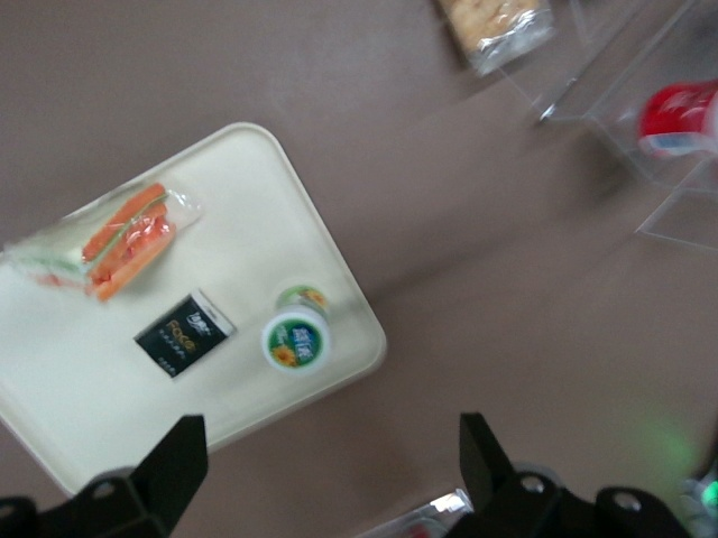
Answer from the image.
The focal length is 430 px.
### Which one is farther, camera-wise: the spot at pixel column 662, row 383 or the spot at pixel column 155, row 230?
spot at pixel column 662, row 383

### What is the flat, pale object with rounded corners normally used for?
It is normally used for holding or carrying items.

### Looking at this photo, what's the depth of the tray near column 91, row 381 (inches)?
17.2

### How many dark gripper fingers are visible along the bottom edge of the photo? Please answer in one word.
Two

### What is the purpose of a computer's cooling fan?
It moves air to carry heat away from the computer's components.

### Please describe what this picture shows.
The picture shows a robot gripper above a brownish surface, with a pale tray holding a clear bag of orange sticks, a small dark packet and a small container with a white lid, while clear plastic holders and other packaged items appear near the edges.

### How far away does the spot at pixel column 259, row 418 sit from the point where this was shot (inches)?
18.0

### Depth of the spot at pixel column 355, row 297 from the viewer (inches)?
16.8

